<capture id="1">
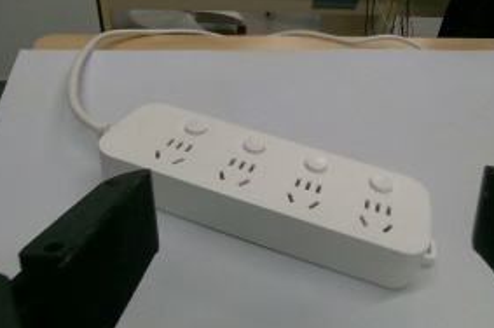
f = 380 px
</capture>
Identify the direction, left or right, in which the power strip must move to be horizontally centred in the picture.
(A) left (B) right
(A) left
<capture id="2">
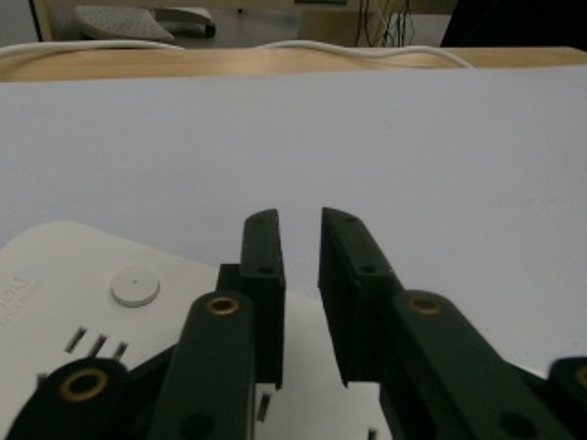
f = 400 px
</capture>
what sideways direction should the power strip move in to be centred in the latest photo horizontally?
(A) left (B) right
(B) right
